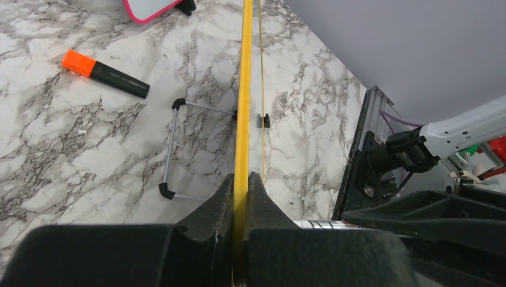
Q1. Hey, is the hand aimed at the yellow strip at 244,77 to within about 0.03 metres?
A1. no

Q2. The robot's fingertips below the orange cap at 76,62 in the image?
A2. Yes.

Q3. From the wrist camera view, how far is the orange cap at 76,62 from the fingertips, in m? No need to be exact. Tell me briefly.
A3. The gap is 0.31 metres.

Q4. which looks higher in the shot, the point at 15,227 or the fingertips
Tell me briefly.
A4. In the shot, the fingertips appear higher than the point at 15,227.

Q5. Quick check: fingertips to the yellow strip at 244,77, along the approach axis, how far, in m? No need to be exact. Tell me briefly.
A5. Looks like 0.04 metres.

